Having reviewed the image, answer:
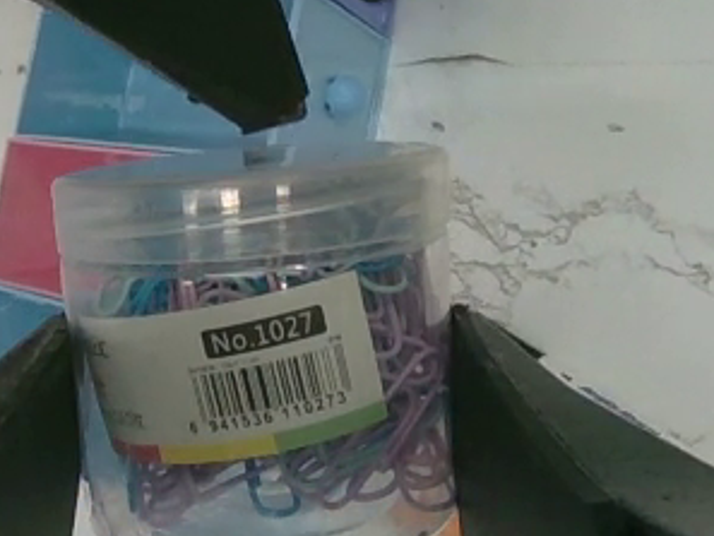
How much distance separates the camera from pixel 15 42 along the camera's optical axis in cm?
58.4

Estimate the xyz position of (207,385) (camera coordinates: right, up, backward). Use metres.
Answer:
(-0.019, -0.015, -0.117)

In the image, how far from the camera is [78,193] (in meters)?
0.124

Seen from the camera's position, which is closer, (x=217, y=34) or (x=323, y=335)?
(x=323, y=335)

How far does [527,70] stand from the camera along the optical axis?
1.334 feet

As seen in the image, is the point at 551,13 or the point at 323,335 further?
the point at 551,13

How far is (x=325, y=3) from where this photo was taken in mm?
392

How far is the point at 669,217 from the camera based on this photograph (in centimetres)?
37.1

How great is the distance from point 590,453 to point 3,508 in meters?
0.058

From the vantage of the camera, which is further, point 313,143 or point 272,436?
point 313,143

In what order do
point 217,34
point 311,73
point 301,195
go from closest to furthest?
point 301,195
point 217,34
point 311,73

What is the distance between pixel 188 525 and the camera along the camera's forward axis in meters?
0.124

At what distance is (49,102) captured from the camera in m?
0.474

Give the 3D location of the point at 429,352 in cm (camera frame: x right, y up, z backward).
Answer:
(1.0, -1.1, -13.1)

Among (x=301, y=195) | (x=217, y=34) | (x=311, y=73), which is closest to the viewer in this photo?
(x=301, y=195)

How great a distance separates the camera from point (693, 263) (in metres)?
0.366

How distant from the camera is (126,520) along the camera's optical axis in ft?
0.421

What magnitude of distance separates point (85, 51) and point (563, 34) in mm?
249

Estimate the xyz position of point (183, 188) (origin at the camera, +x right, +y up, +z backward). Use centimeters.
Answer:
(-2.2, 1.0, -11.5)

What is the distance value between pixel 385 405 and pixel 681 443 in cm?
26.8

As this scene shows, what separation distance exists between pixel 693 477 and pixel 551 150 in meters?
0.322

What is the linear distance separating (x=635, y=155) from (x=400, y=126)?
0.107 meters
